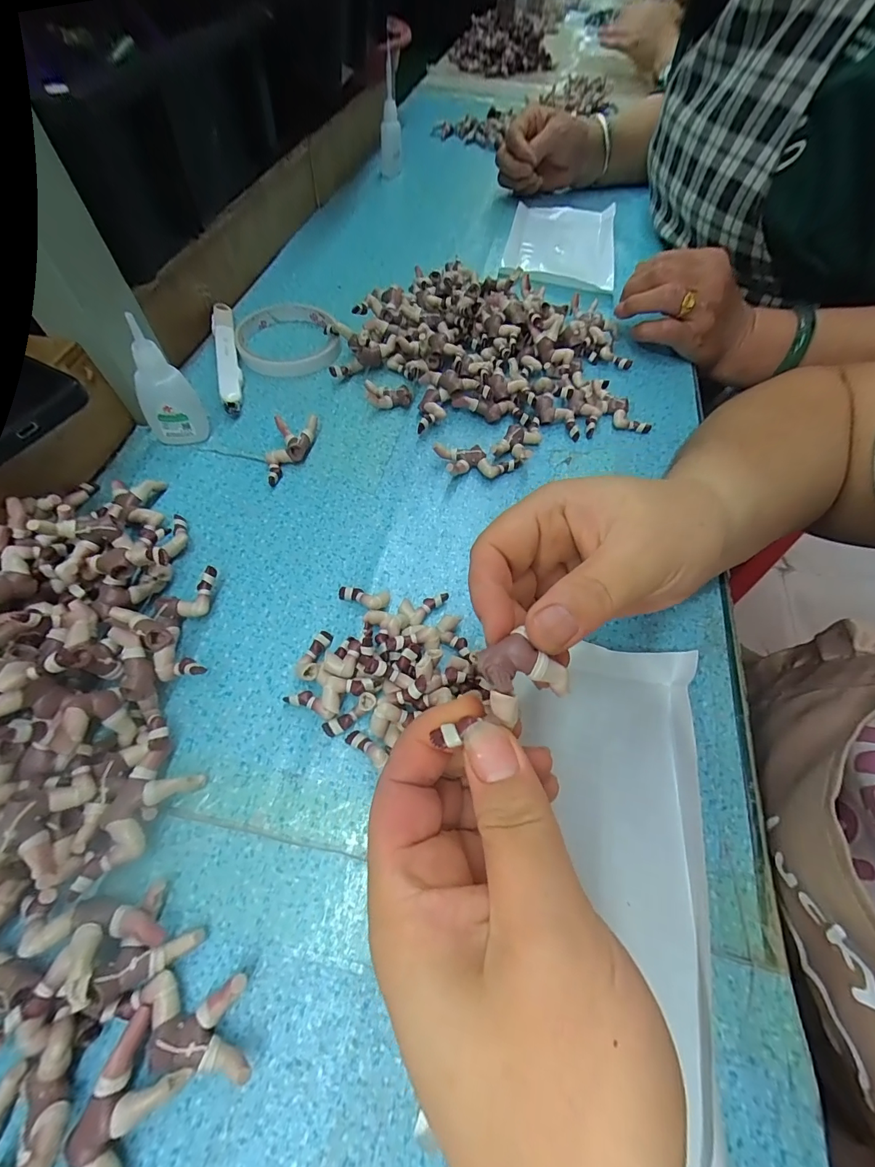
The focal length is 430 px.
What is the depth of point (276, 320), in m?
0.355
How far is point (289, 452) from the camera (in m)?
0.286
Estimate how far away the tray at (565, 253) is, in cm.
49.4
